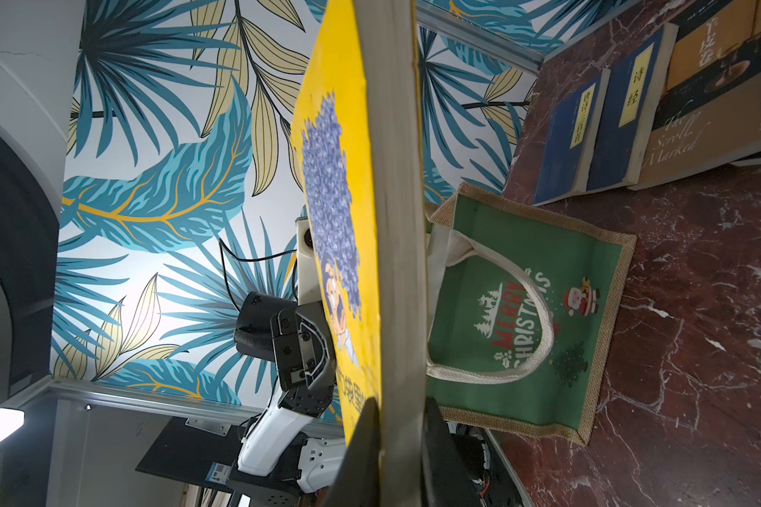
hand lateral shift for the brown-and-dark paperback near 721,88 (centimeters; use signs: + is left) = -31.7
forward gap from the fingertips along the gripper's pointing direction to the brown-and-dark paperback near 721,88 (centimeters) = 25.9
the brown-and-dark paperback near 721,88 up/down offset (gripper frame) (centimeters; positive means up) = 9.5
